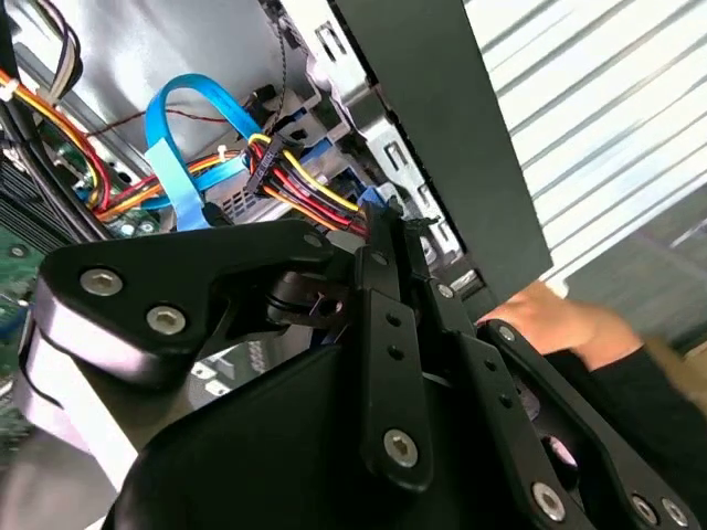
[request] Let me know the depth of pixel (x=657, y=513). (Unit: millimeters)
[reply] 76 millimeters, roughly.
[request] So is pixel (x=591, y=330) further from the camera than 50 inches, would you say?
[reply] No.
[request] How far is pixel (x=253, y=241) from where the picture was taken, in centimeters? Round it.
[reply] Somewhere near 10 centimeters.
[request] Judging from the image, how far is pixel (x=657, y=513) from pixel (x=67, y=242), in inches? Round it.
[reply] I get 13 inches.
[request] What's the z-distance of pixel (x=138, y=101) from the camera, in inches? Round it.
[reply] The camera is 11 inches from pixel (x=138, y=101).
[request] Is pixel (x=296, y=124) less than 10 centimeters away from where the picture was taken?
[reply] No.
